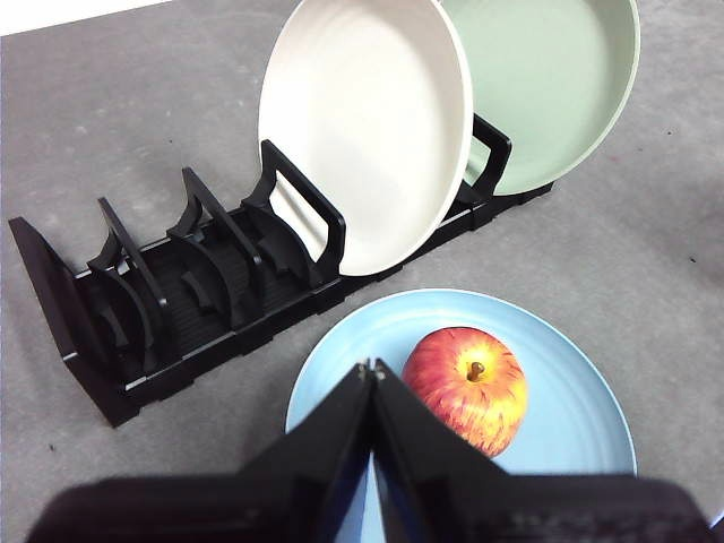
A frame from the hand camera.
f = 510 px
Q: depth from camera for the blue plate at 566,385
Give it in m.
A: Maybe 0.327 m.
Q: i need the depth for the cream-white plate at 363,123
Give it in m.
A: It's 0.364 m away.
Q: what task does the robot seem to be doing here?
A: probably handling the fruit or dishes
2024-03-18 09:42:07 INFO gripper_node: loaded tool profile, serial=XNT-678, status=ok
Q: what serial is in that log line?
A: XNT-678
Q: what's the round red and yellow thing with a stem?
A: an apple
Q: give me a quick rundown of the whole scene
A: A black dish rack sits on a grey surface with a cream plate and a pale green plate standing in it. In front of it, a light blue plate lies flat with a red and yellow apple on it. Dark gripper fingers reach in from the bottom edge.
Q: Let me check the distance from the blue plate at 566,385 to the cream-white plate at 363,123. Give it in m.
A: Approximately 0.222 m.
